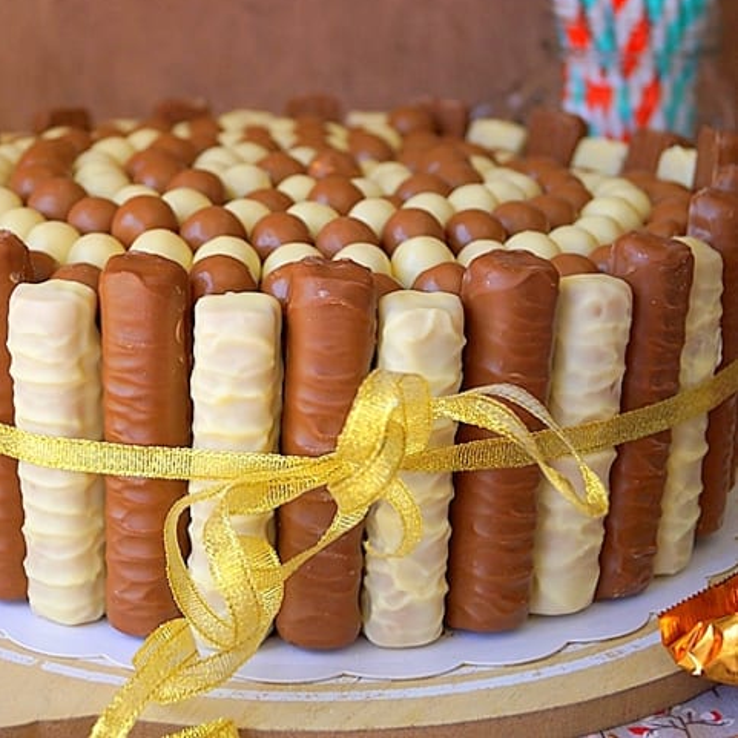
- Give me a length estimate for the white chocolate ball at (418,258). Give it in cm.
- About 1.6 cm, I think.
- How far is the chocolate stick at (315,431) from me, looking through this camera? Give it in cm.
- About 59.0 cm.
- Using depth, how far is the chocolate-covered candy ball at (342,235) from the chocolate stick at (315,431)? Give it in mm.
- They're about 75 mm apart.
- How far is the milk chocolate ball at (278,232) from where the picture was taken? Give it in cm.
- Close to 64.7 cm.
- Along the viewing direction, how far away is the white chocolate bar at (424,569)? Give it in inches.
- Maybe 23.9 in.
